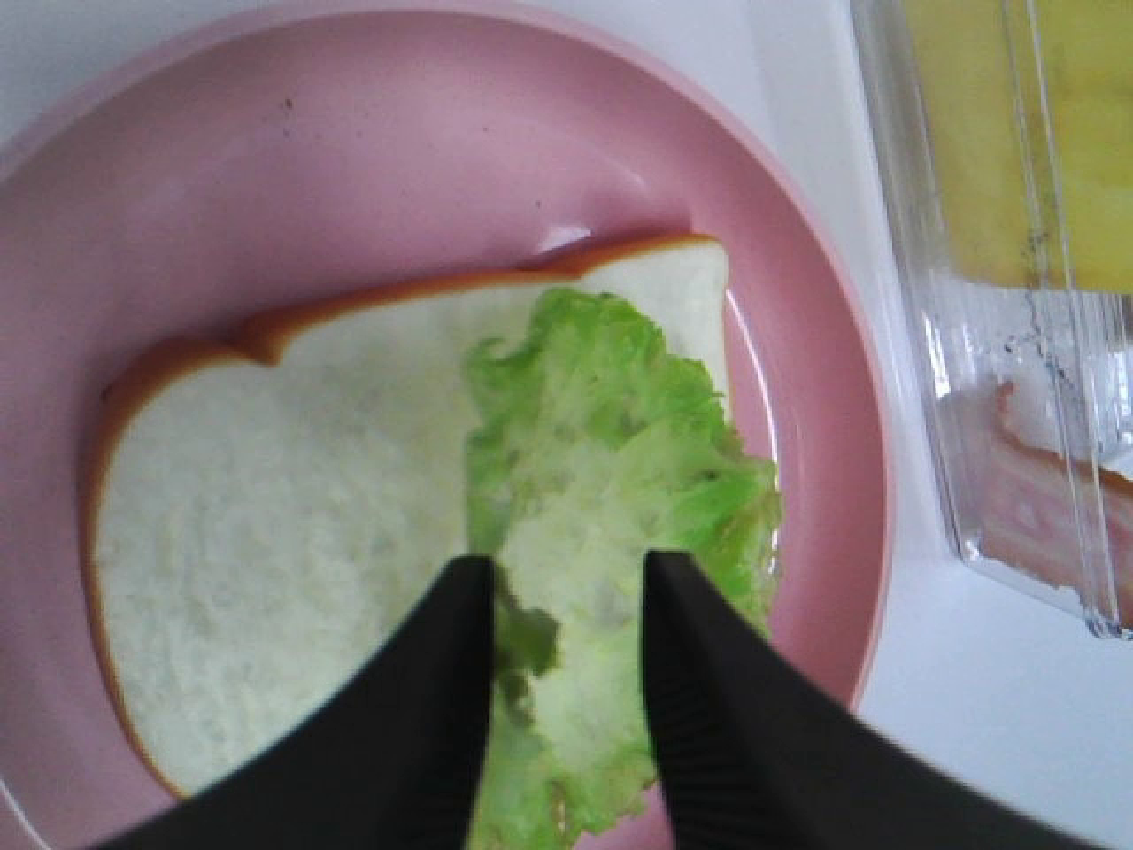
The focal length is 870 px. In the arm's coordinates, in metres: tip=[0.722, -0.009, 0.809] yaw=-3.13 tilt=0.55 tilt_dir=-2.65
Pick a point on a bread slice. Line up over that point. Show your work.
Bread slice: pixel (273, 512)
Where the gripper would land: (432, 527)
Error right in the picture ≈ -0.027 m
Error up in the picture ≈ 0.005 m
Picture right, in the arm's axes = (cos(yaw), sin(yaw)) = (cos(-3.13), sin(-3.13)) = (-1.000, -0.012)
Picture up, in the arm's axes = (-sin(yaw), cos(yaw)) = (0.012, -1.000)
Move = error right × picture right + error up × picture up = -0.027 × (-1.000, -0.012) + 0.005 × (0.012, -1.000) = (0.027, -0.005) m
Goal = tip + move = (0.722, -0.009) + (0.027, -0.005) = (0.749, -0.014) m
Distance to move = √(0.027² + (-0.005)²) = 0.027 m
Lined up before the move (within 0.02 m)? 0.027 ≥ 0.02, so no
